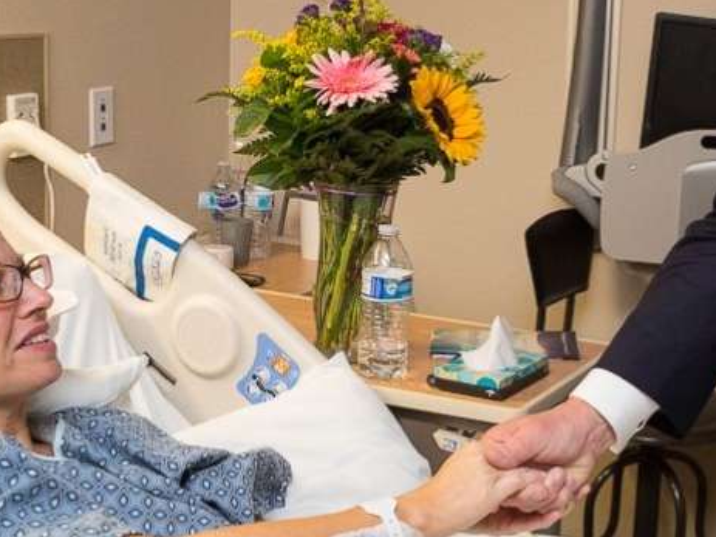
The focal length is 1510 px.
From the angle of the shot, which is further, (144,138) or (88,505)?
(144,138)

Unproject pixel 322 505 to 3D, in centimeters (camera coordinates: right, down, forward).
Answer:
(-4, 28, 186)

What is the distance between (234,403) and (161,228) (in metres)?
0.27

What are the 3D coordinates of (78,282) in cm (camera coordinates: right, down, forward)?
(-38, 2, 214)

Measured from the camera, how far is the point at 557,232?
326 cm

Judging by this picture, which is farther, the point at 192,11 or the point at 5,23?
the point at 192,11

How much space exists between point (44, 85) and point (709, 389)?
5.74ft

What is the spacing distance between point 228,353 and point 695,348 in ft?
2.39

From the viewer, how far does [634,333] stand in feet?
5.74

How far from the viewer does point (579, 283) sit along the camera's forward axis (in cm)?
339

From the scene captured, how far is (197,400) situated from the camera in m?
2.24

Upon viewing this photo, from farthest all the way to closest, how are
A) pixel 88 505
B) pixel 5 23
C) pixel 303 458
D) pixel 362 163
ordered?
pixel 5 23 → pixel 362 163 → pixel 303 458 → pixel 88 505

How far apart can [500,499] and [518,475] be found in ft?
0.10

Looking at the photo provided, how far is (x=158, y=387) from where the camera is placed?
7.27 feet

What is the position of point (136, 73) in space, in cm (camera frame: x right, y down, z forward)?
(-48, -43, 342)

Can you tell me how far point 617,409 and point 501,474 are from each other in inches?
8.2

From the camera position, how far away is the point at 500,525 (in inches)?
65.4

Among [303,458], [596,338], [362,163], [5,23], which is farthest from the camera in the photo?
[596,338]

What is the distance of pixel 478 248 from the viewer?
12.2ft

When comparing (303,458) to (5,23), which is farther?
(5,23)

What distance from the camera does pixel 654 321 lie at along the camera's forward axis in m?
1.75

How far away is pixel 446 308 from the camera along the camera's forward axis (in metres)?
3.78

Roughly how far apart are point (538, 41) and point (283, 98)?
54.5 inches
